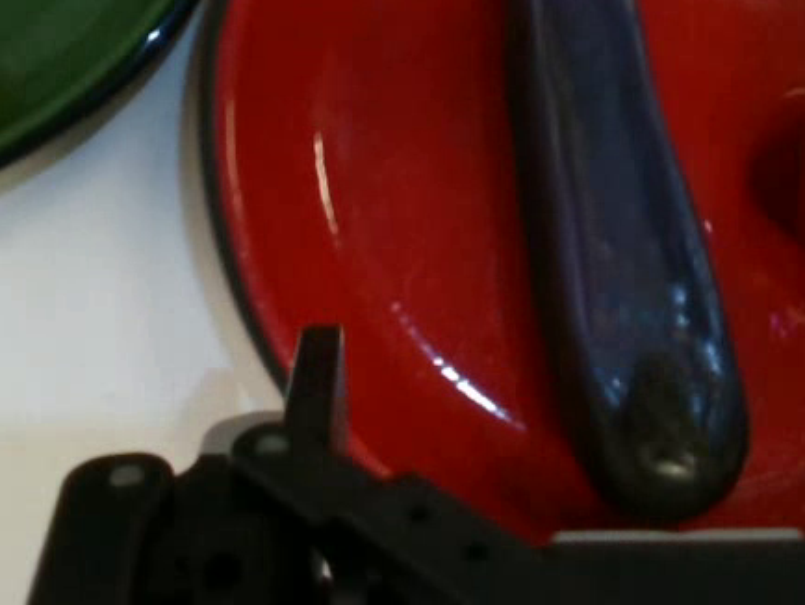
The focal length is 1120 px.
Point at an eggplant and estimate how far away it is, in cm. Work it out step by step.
Position in the image: (627, 294)
Edges: (515, 139), (658, 107)
Size in the image = √((658 − 515)² + (139 − 107)²) = 147 px
Physical size ≈ 3.6 cm
Depth = focal length × physical size ÷ size in the image = 1120 × 3.6 ÷ 147 = 27.4 cm
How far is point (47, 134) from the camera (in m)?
0.263
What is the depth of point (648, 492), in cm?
26.3
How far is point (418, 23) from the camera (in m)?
0.306
